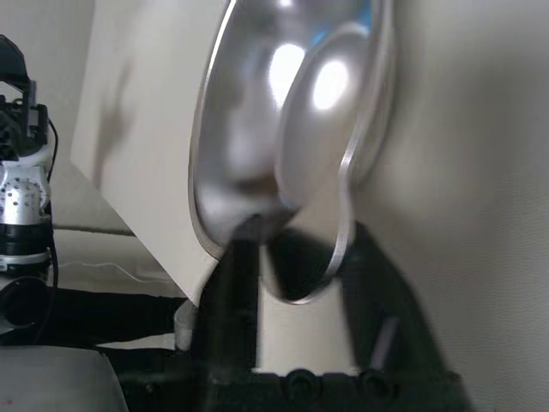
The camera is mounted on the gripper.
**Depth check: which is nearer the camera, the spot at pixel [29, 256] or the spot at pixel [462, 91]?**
the spot at pixel [462, 91]

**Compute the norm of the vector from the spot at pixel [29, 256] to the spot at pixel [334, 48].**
48 centimetres

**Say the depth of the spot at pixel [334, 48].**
15 centimetres

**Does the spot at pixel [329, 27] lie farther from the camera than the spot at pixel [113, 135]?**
no

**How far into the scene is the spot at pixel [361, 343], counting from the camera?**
8 centimetres

